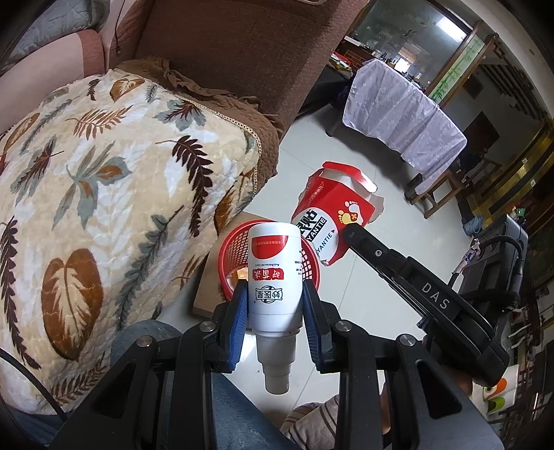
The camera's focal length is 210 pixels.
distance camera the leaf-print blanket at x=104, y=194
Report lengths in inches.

It's roughly 9.3 inches from the lens.

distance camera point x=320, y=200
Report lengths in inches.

It's roughly 7.3 inches from the lens.

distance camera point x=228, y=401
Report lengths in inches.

It's roughly 7.3 inches from the lens.

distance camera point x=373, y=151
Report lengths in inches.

It's roughly 69.6 inches from the lens.

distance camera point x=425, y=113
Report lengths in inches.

It's roughly 41.3 inches from the lens.

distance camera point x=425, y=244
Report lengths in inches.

It's roughly 51.7 inches from the lens.

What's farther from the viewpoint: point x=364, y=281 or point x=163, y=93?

The farther one is point x=364, y=281.

